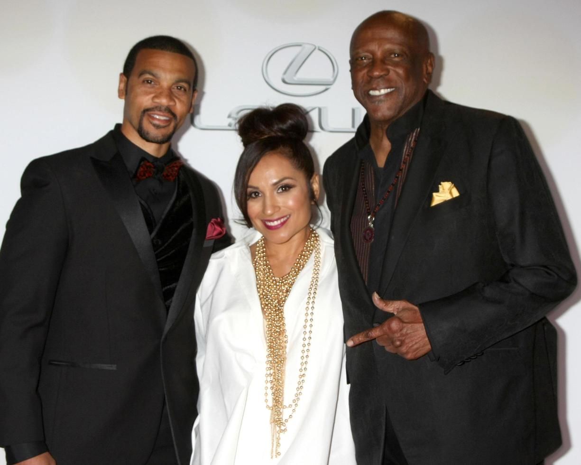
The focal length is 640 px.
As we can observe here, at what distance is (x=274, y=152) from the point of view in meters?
2.52

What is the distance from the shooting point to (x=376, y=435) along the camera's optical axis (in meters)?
2.12

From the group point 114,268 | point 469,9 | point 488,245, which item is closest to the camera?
point 488,245

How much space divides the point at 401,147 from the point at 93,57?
76.2 inches

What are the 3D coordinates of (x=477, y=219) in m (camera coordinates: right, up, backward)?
(0.57, 0.04, -1.94)

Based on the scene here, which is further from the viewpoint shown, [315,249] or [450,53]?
[450,53]

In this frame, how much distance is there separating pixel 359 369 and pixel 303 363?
0.68 feet

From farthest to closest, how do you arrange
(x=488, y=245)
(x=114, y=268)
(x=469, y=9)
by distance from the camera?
(x=469, y=9)
(x=114, y=268)
(x=488, y=245)

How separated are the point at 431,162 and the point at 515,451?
0.94 metres

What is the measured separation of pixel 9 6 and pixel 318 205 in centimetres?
199

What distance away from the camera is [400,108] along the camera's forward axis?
7.38ft

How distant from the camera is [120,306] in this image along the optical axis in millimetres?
2316

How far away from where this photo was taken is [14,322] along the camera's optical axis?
2174mm

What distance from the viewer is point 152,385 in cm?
239

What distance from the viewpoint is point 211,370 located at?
2.44 meters

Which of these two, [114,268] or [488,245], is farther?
[114,268]

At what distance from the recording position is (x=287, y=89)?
3.56 metres

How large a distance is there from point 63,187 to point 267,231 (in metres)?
0.77

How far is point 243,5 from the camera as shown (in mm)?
3500

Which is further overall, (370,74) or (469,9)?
(469,9)

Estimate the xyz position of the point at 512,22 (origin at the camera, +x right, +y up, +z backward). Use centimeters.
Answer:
(130, 123, -372)

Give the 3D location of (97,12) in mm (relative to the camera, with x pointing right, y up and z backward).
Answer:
(-1023, 1167, -3371)

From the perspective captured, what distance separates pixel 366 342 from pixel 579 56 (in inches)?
99.9
